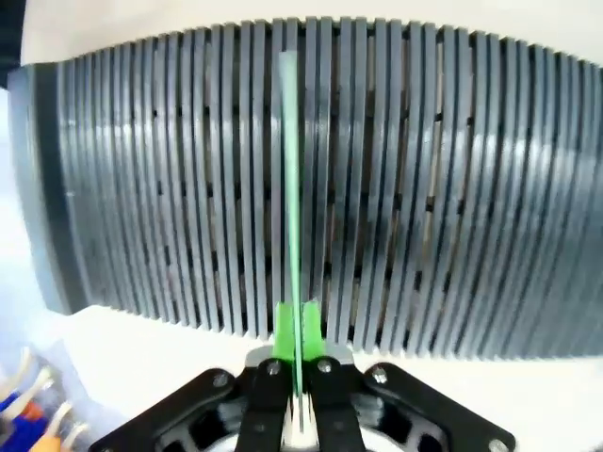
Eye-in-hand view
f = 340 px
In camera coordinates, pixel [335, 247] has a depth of 6.8 in.
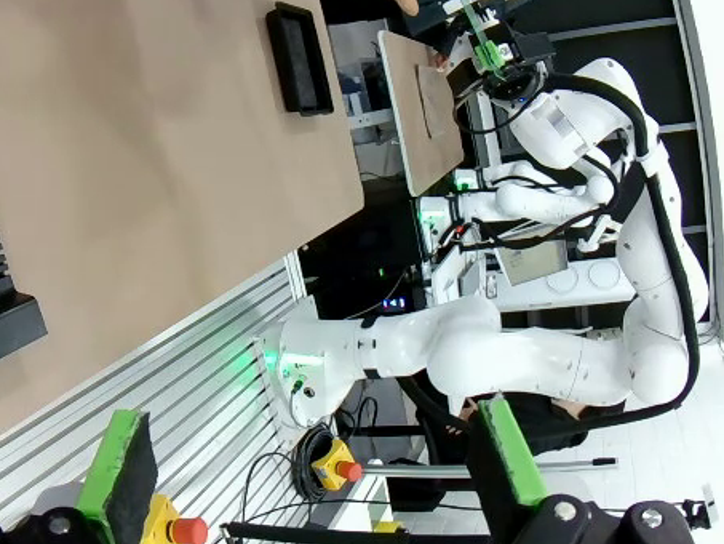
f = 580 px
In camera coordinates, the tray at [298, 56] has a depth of 36.0 in.
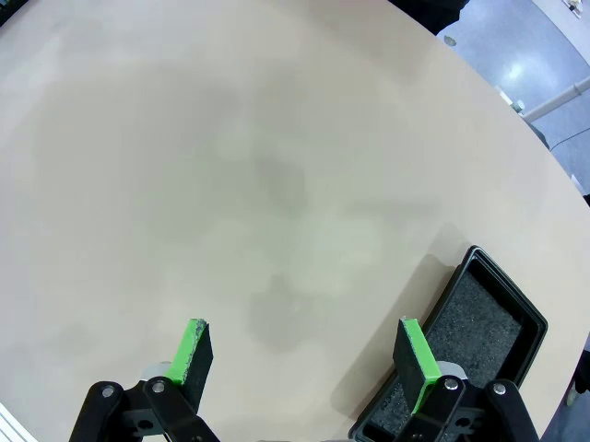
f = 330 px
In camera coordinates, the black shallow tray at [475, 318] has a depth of 10.2 in.
